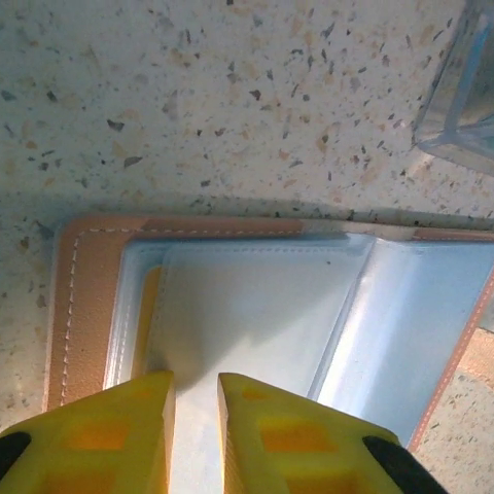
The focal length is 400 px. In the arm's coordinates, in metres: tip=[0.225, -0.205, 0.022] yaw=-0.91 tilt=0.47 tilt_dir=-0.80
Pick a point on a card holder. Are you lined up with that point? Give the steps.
Card holder: pixel (273, 298)
Where the gripper would land: (186, 379)
Error right in the picture: about 0.025 m
Error up in the picture: about 0.016 m
Picture right, in the arm's axes = (cos(yaw), sin(yaw)) = (cos(-0.91), sin(-0.91)) = (0.614, -0.790)
Picture up, in the arm's axes = (-sin(yaw), cos(yaw)) = (0.790, 0.614)
Move = error right * picture right + error up * picture up = 0.025 * (0.614, -0.790) + 0.016 * (0.790, 0.614) = (0.028, -0.010) m
New position = tip + move = (0.225, -0.205) + (0.028, -0.010) = (0.253, -0.215) m
Distance to move = sqrt(0.028^2 + (-0.010)^2) = 0.030 m
Lined up (within 0.02 m)? 0.030 >= 0.02, so no
